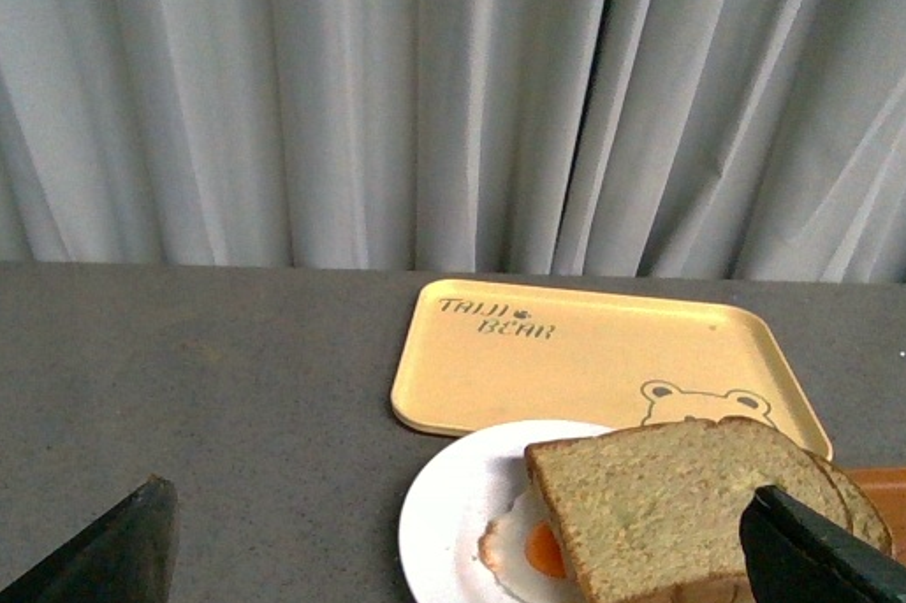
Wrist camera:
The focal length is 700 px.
Tell me whether the fried egg is left or right of the end effector.
Answer: Right.
Would a 6 inches advance of the TCP along its approach vector fall short of the fried egg?
Answer: Yes.
In the wrist image, what vertical offset does the fried egg have from the end effector's pointing axis? (in inches)
Answer: Down: 8.5 inches.
